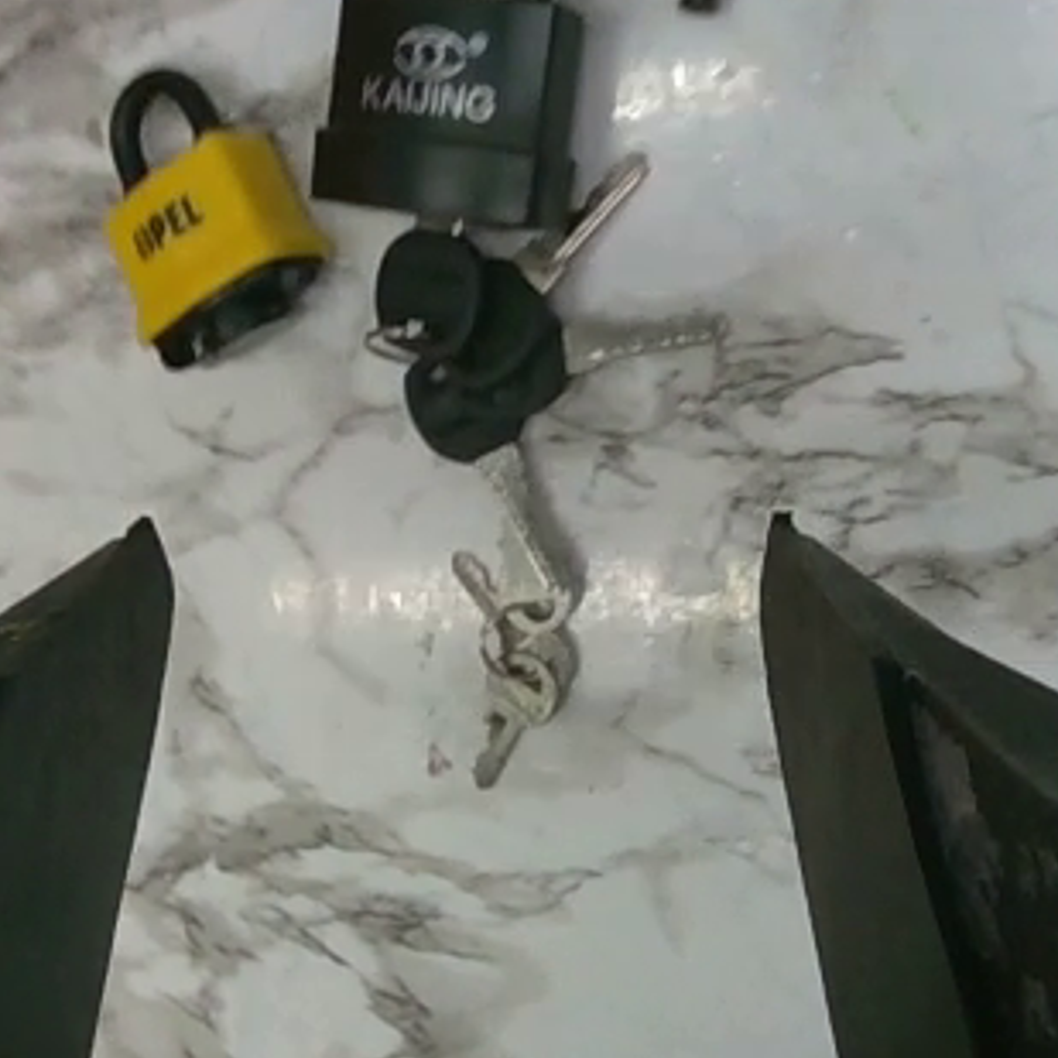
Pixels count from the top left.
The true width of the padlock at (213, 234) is 4.6 cm.
